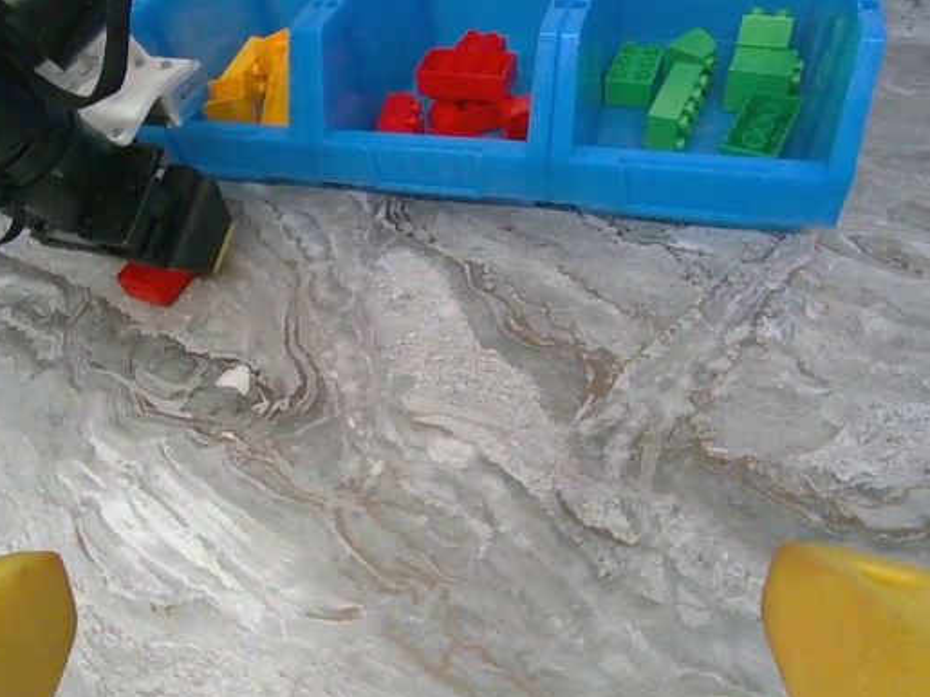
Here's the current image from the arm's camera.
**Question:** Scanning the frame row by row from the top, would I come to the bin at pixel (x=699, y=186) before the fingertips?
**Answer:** yes

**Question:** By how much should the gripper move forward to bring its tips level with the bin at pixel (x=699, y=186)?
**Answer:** roughly 12 in

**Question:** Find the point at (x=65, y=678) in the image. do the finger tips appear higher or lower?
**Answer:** higher

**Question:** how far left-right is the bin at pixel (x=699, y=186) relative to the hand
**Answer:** right 6 in

